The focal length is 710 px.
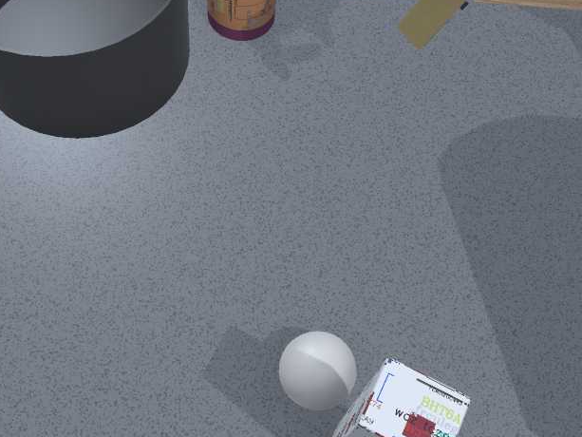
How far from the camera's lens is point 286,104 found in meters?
0.657

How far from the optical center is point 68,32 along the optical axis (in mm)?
670

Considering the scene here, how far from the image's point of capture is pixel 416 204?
62.1 centimetres

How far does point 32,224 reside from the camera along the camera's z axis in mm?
586

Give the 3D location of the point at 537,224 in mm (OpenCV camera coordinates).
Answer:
(214, 5, 622)

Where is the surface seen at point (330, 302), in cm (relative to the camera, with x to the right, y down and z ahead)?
(3.2, 6.8, 57.6)

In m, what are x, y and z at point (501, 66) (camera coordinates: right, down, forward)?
(0.204, -0.146, 0.696)

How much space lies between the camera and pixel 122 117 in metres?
0.615

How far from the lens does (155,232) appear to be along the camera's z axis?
1.939 feet

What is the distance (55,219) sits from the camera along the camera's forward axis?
1.932ft

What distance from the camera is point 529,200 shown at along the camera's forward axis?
632mm

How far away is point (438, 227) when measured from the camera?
613 millimetres
